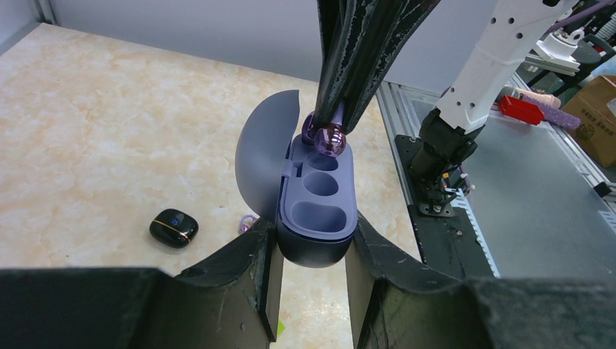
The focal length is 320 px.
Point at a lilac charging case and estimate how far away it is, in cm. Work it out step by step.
Position in the image: (296, 185)
Edges: (253, 111), (349, 245)
Size in pixels = √((349 - 253)² + (245 - 111)²) = 165 px
Real size ≈ 6.2 cm
Depth = focal length × real size / size in pixels = 320 × 6.2 / 165 = 12.0 cm
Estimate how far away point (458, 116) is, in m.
0.461
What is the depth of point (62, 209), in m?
0.384
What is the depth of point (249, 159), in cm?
11.3
